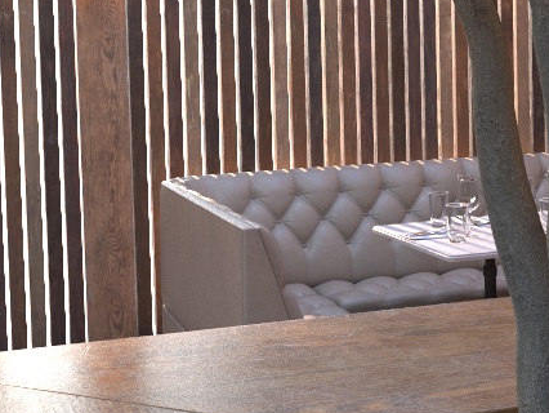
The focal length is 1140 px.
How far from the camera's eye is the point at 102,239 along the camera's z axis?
19.1 feet

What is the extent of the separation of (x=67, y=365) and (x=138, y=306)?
12.9 ft

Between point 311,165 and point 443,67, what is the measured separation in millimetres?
936

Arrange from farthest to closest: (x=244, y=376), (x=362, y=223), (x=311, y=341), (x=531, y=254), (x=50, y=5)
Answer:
(x=362, y=223)
(x=50, y=5)
(x=311, y=341)
(x=244, y=376)
(x=531, y=254)

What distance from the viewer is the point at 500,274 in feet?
19.2

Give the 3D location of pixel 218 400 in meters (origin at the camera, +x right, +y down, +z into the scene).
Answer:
(-0.09, 0.30, 1.80)

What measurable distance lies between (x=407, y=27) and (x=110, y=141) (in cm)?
174

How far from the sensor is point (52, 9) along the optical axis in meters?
5.59

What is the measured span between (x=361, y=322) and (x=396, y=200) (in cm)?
380

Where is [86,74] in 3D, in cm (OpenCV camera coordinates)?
(-94, -66, 568)

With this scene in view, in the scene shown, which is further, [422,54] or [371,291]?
[422,54]

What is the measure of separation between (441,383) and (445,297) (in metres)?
3.76

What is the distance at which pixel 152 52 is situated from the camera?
18.9ft

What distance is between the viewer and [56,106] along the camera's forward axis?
566 centimetres

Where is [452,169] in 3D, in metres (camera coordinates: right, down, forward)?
(0.96, -0.20, 6.14)

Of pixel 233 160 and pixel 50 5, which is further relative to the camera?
pixel 233 160

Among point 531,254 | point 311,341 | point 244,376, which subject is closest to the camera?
point 531,254

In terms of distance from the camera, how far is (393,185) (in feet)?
19.8

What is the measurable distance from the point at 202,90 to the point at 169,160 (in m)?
0.40

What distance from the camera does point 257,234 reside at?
13.8ft

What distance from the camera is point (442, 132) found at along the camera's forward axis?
20.7 feet

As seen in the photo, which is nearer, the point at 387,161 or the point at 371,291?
the point at 371,291

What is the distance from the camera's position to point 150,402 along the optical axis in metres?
1.81
